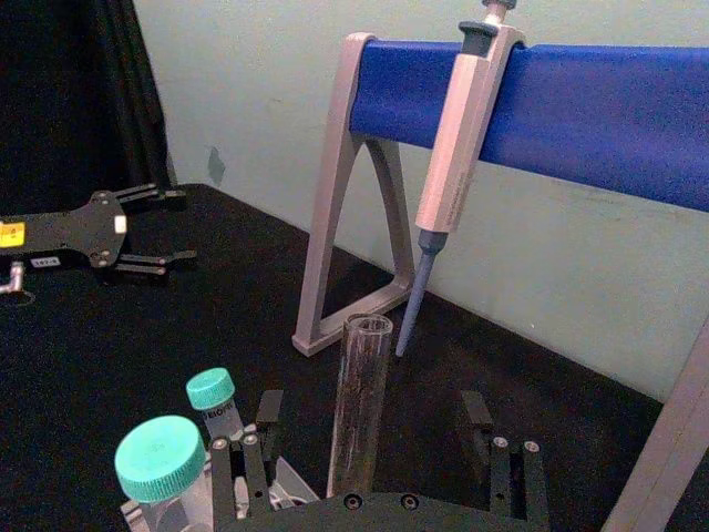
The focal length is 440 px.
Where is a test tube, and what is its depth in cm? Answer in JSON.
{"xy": [368, 331], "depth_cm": 15.3}
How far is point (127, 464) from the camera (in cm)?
17.3
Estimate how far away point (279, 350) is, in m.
0.426
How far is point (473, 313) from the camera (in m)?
0.482
